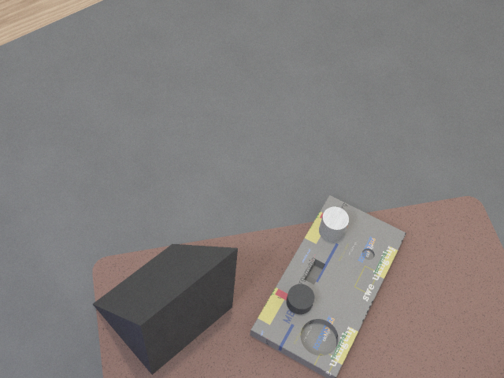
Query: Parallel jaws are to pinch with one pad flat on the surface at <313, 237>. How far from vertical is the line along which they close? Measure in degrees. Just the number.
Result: 0
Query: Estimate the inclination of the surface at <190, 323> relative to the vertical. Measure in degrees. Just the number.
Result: 0
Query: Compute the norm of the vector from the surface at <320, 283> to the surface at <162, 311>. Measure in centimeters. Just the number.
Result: 19.1
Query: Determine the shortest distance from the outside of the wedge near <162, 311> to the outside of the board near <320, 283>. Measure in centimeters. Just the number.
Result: 2.8
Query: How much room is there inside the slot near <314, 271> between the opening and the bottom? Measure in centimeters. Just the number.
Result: 1.3
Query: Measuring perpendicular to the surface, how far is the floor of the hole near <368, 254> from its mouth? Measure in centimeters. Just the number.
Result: 0.5
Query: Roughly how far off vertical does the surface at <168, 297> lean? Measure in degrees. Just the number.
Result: 36
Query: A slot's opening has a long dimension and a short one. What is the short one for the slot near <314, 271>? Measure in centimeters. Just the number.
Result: 1.1
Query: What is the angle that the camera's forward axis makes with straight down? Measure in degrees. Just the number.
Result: 32
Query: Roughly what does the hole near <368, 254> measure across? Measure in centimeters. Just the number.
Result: 1.3
